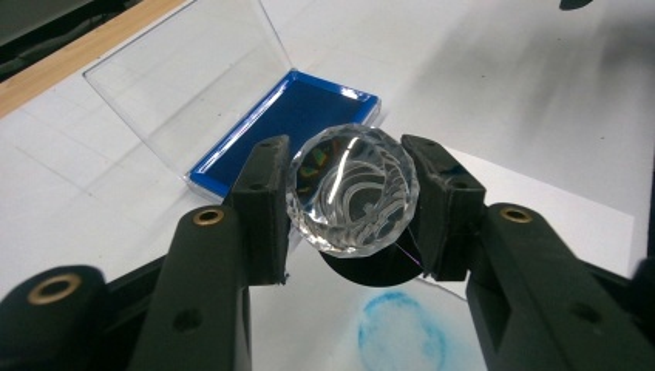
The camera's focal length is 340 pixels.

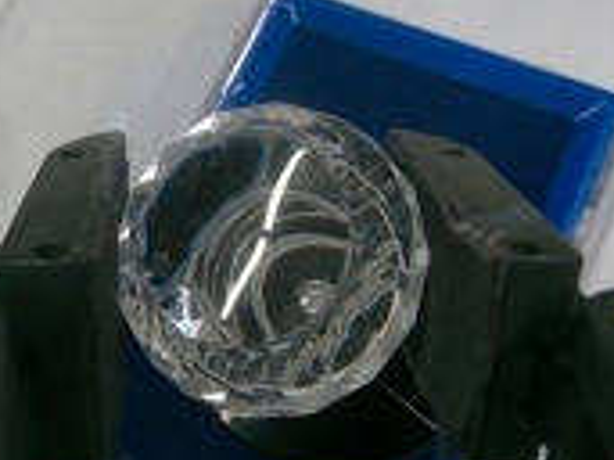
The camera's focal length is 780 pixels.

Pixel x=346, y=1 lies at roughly 20.5cm from the camera.
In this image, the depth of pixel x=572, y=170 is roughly 17.2cm.
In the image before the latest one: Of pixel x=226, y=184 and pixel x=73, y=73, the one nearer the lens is pixel x=226, y=184.
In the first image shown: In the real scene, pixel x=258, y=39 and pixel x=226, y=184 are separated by 14.7cm, point to point.
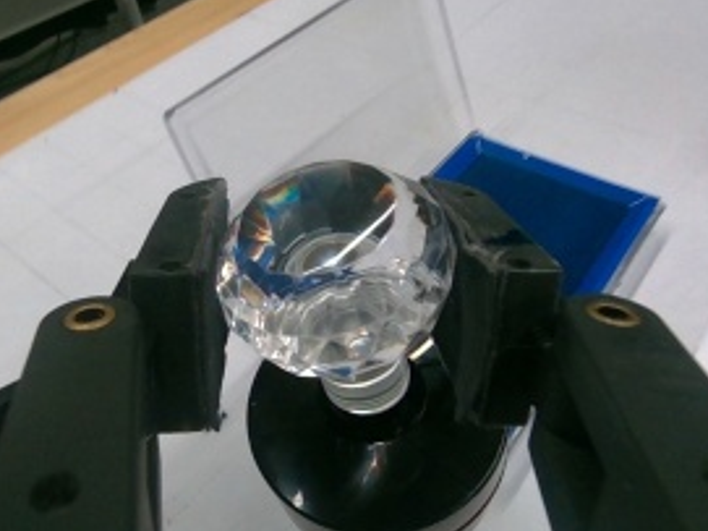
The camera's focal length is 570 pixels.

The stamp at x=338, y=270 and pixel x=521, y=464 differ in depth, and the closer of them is the stamp at x=338, y=270.
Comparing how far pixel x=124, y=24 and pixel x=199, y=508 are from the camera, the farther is pixel x=124, y=24.
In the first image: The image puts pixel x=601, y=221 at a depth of 21.0cm.
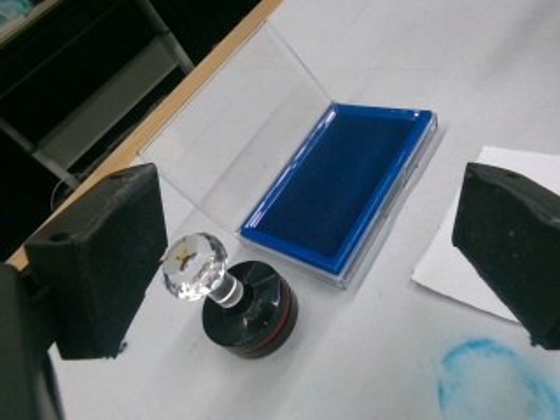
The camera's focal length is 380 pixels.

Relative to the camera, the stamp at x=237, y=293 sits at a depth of 20.6cm.
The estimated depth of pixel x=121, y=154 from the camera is 48.8cm.
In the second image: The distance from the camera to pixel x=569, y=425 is 8.2cm.
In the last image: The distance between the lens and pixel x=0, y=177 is 146.1cm.
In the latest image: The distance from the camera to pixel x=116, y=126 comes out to 171.8cm.
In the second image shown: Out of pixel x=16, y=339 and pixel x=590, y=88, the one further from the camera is pixel x=590, y=88.
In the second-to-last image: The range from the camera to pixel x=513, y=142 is 29.5cm.
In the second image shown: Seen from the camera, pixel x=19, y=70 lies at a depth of 20.3cm.
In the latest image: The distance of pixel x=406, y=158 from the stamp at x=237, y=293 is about 13.6cm.
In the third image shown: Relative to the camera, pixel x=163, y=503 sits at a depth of 17.5cm.
